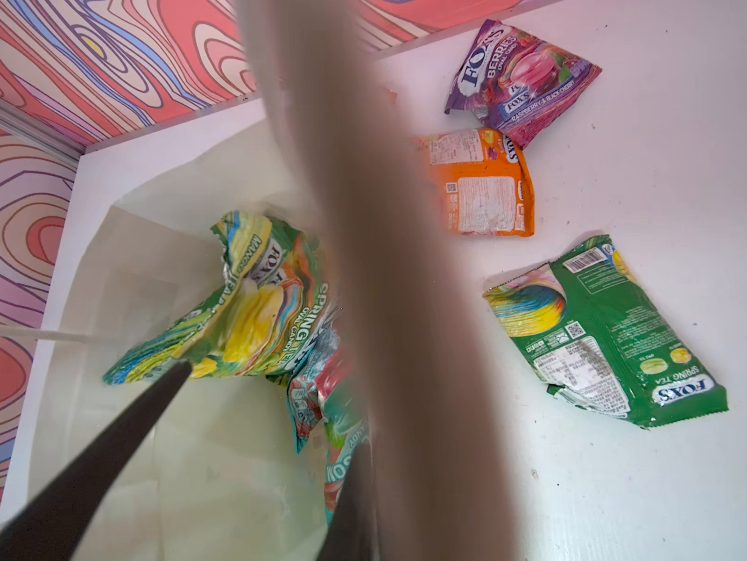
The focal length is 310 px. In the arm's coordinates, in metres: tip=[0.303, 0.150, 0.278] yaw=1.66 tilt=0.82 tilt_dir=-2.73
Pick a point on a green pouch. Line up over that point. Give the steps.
Green pouch: pixel (595, 340)
Where the gripper would land: (443, 402)
Error right in the picture ~ 0.139 m
Error up in the picture ~ 0.051 m
Picture right, in the arm's axes = (cos(yaw), sin(yaw)) = (cos(1.66), sin(1.66)) = (-0.089, 0.996)
Picture up, in the arm's axes = (-sin(yaw), cos(yaw)) = (-0.996, -0.089)
Move = error right * picture right + error up * picture up = 0.139 * (-0.089, 0.996) + 0.051 * (-0.996, -0.089) = (-0.063, 0.134) m
New position = tip + move = (0.303, 0.150) + (-0.063, 0.134) = (0.240, 0.284) m
Distance to move = sqrt((-0.063)**2 + 0.134**2) = 0.148 m
Lined up already (within 0.02 m)? 0.148 >= 0.02, so no
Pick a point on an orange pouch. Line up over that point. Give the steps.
Orange pouch: pixel (476, 170)
Where the gripper would land: (443, 402)
Error right in the picture ~ 0.059 m
Error up in the picture ~ 0.232 m
Picture right, in the arm's axes = (cos(yaw), sin(yaw)) = (cos(1.66), sin(1.66)) = (-0.089, 0.996)
Picture up, in the arm's axes = (-sin(yaw), cos(yaw)) = (-0.996, -0.089)
Move = error right * picture right + error up * picture up = 0.059 * (-0.089, 0.996) + 0.232 * (-0.996, -0.089) = (-0.236, 0.038) m
New position = tip + move = (0.303, 0.150) + (-0.236, 0.038) = (0.067, 0.188) m
Distance to move = sqrt((-0.236)**2 + 0.038**2) = 0.239 m
Lined up already (within 0.02 m)? 0.239 >= 0.02, so no
